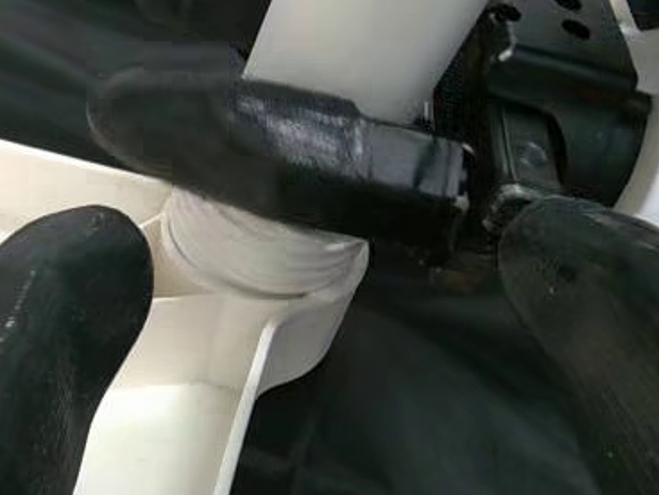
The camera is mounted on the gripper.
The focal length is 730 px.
dist the surface at (412, 416) to the surface at (217, 277) (m)? Reply in plain English.
Answer: roughly 0.083 m
What depth would a depth sensor at the camera report for the surface at (484, 219) (m)? Reply in plain English.
Answer: 0.138 m, roughly.
Who's farther from the camera here, the surface at (131, 128) or the surface at (120, 336)? Reply in plain English.
Answer: I think the surface at (131, 128).
Measure how far the surface at (484, 219) and the surface at (120, 336) are from each other. [m] Reply in plain English.
Answer: About 0.076 m apart.
How far is the surface at (131, 128) from the surface at (8, 298) (m)? Reply in plain English.
Answer: Estimated: 0.075 m.
Report the depth value at the surface at (412, 416). [m] Reply in plain English.
Answer: It's about 0.220 m away.
